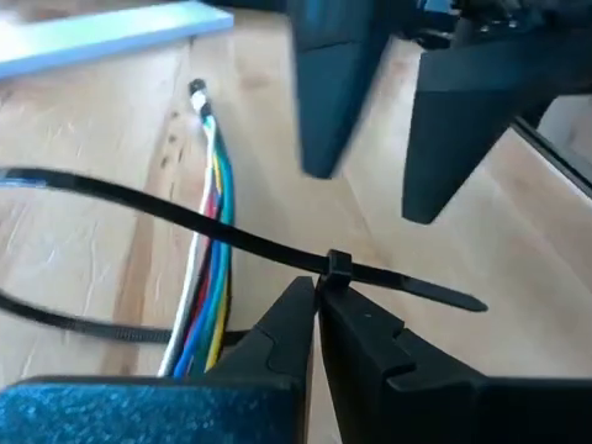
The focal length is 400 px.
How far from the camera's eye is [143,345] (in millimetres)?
116

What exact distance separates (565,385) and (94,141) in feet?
0.660

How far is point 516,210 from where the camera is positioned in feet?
0.684

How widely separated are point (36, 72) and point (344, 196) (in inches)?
7.79

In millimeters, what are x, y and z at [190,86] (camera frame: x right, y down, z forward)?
(-66, -84, 246)

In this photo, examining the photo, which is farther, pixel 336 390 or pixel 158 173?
pixel 158 173

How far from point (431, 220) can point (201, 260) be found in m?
0.083

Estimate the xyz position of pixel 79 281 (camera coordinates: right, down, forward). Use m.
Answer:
(-0.072, 0.020, 0.128)

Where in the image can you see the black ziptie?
(64, 184)

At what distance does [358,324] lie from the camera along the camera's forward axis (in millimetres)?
75

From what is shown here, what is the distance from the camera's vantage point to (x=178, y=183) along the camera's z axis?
0.576 feet

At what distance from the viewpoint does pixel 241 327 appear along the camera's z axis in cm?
12.7

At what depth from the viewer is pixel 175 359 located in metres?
0.114

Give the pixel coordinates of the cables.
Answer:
[213, 210]

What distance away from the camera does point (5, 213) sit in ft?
0.470

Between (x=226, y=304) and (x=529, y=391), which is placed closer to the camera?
(x=529, y=391)

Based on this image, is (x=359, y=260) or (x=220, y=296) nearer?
(x=220, y=296)

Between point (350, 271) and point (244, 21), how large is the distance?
34.4cm

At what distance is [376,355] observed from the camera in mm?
64
